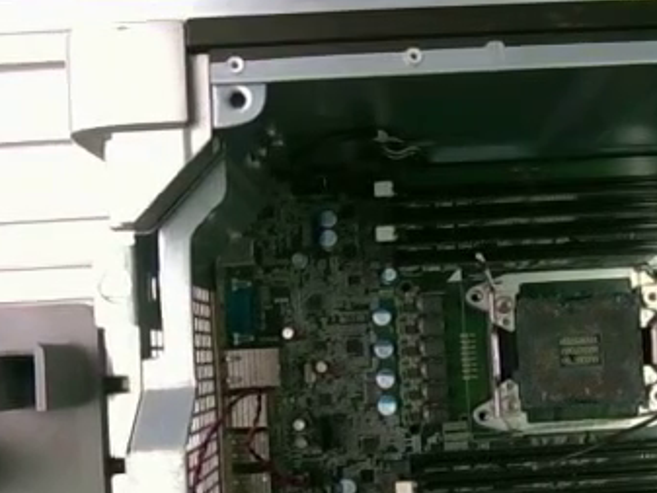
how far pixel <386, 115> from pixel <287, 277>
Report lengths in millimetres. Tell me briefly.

Looks like 114 mm.

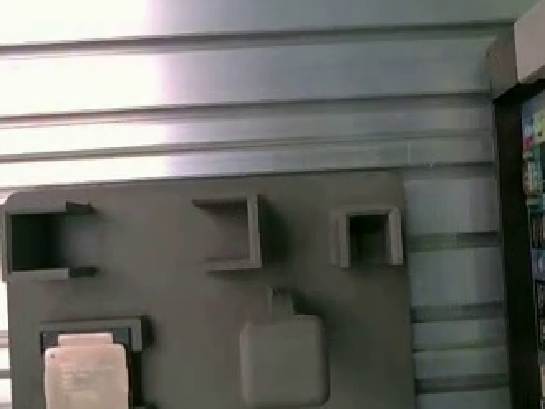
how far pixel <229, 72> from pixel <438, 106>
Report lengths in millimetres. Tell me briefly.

Looks like 119 mm.

